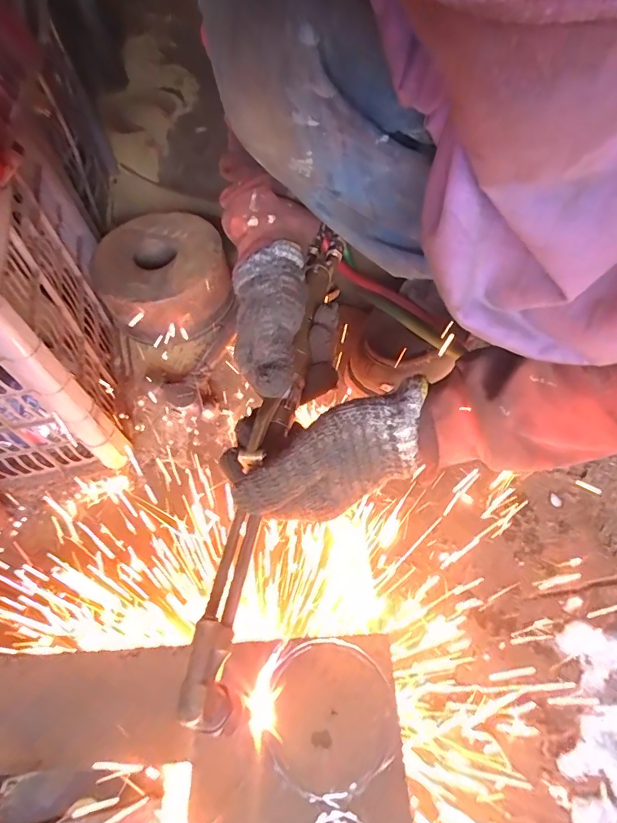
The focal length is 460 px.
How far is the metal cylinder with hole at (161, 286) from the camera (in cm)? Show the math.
Edges: (91, 278), (230, 278)
Physical size ≈ 18.6 cm
Apparent size = 230 − 91 = 139 px
Depth = focal length × physical size ÷ apparent size = 460 × 18.6 ÷ 139 = 61.6 cm
